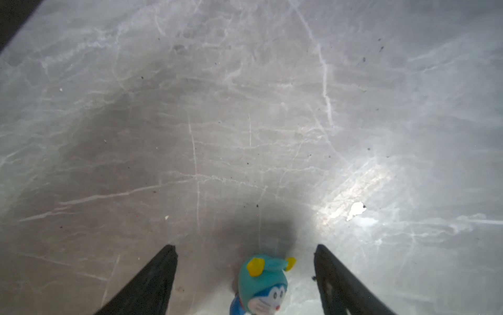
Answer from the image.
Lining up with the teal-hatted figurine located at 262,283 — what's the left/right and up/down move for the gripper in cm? right: 1 cm and down: 1 cm
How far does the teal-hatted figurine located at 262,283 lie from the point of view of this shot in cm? around 9 cm
